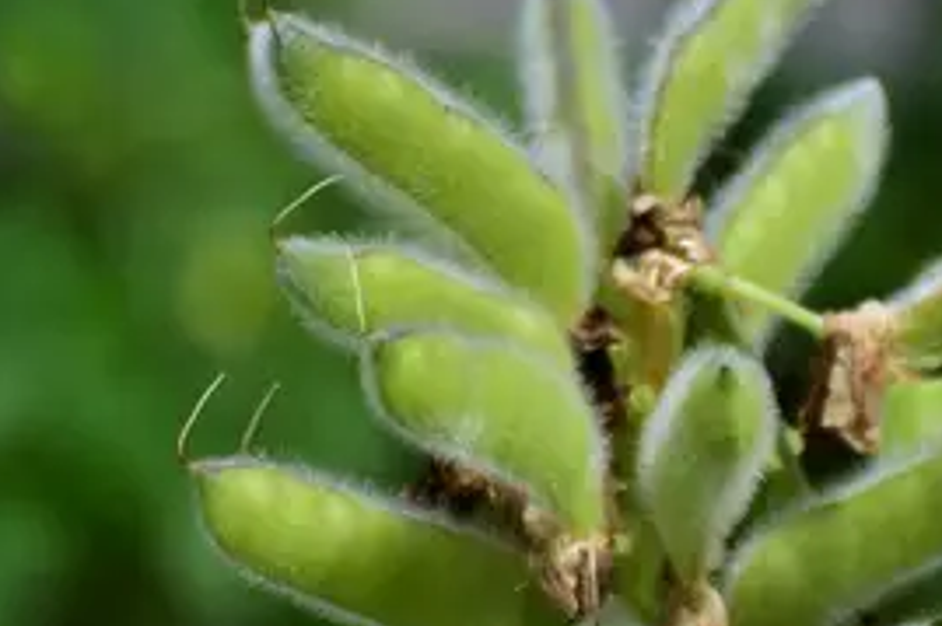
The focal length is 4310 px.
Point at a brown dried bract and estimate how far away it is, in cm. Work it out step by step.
Location: (852, 375)
Endpoints: (842, 438), (870, 302)
Apparent size = sqrt((870 - 842)**2 + (438 - 302)**2) = 139 px
Real size ~ 1.2 cm
Distance = focal length * real size / apparent size = 4310 * 1.2 / 139 = 37.2 cm
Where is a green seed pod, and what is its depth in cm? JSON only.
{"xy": [898, 533], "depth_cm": 38.6}
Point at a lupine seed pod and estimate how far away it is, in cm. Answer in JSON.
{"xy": [390, 575], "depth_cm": 38.6}
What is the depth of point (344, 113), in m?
0.392
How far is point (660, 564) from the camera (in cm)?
38.8
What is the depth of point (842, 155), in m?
0.405
